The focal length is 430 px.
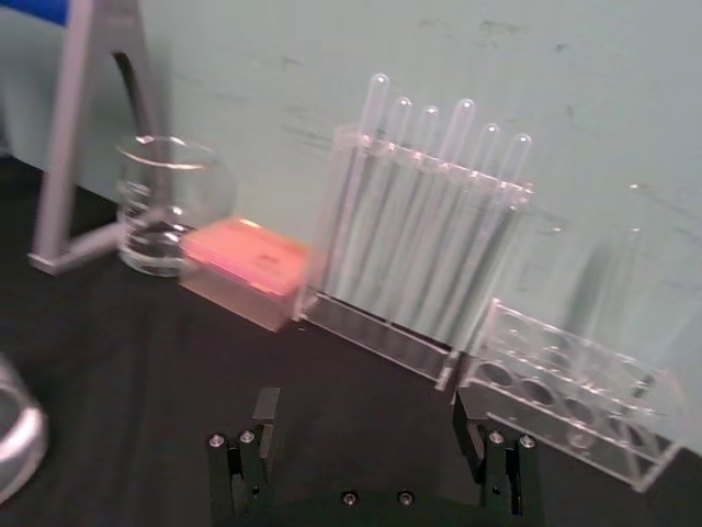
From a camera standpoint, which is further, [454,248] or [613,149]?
[454,248]

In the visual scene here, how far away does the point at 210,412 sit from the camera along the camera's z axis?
303 mm

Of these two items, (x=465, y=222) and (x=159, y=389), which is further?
(x=465, y=222)

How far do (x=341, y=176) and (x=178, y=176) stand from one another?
151 mm

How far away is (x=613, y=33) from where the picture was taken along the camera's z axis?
305mm

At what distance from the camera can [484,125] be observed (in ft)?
1.176

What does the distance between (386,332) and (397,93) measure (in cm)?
22.6

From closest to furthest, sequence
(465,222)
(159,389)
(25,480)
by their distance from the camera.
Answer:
(25,480) → (159,389) → (465,222)

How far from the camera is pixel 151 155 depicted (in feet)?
1.437

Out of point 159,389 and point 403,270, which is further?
point 403,270

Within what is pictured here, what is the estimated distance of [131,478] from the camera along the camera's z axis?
0.818ft

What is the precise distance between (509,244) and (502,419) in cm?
15.1

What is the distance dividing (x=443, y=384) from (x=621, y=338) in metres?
0.162

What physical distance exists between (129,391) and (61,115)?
236 millimetres

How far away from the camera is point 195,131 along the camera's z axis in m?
0.471

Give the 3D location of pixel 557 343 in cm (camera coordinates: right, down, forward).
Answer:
(19.1, 7.2, 39.2)

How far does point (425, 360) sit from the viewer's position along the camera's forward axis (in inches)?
16.10

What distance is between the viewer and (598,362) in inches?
15.00

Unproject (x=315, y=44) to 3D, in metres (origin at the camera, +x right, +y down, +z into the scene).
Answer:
(-0.030, -0.198, 0.388)

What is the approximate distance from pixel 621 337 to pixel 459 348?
0.141 m

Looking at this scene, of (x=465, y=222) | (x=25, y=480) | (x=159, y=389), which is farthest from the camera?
(x=465, y=222)

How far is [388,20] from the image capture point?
35.8cm

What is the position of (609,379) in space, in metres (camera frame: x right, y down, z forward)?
(0.231, 0.102, 0.379)
